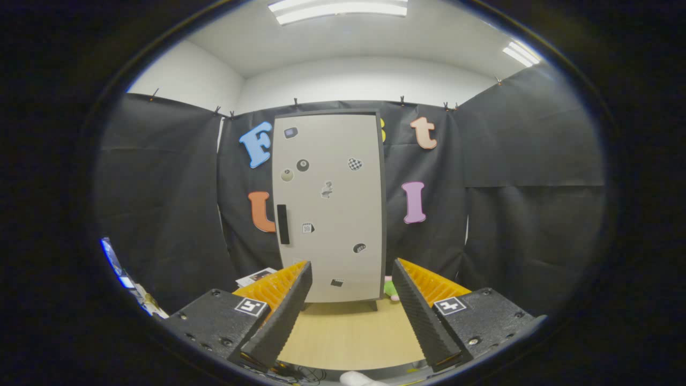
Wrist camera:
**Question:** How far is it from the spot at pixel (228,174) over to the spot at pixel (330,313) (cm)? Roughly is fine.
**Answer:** 120 cm

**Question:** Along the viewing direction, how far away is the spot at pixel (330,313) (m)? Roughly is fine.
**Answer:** 0.66 m

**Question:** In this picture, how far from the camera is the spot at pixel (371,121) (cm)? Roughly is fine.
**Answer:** 47 cm

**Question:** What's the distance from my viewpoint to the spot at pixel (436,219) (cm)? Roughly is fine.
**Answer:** 112 cm

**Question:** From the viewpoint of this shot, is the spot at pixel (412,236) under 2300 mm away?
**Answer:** yes

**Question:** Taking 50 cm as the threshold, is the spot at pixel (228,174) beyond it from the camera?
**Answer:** yes

